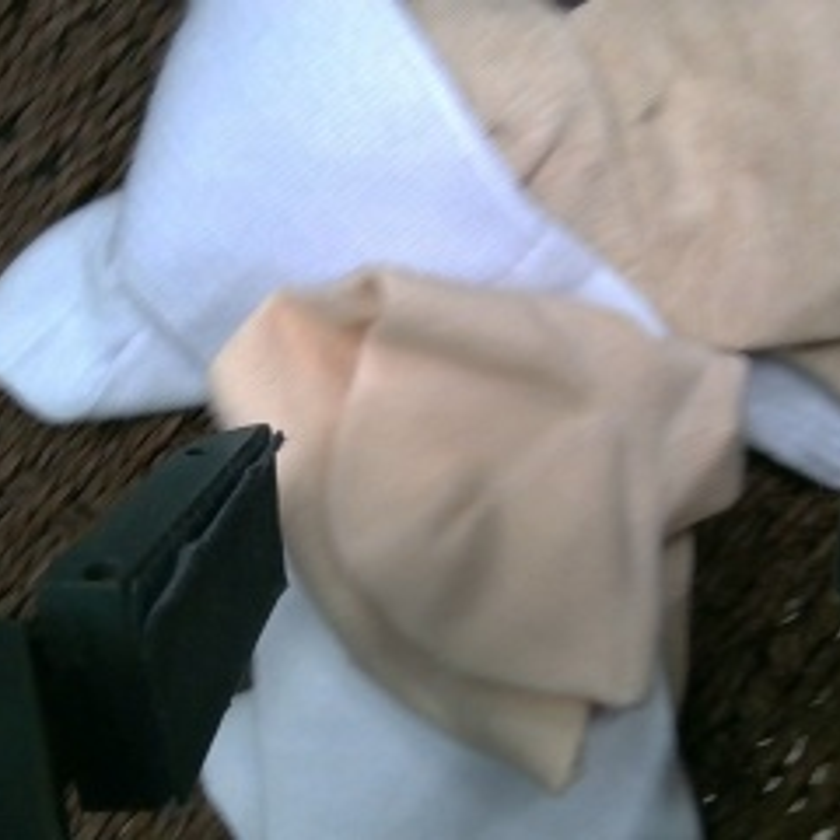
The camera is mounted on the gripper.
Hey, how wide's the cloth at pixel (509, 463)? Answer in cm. ~6.6 cm
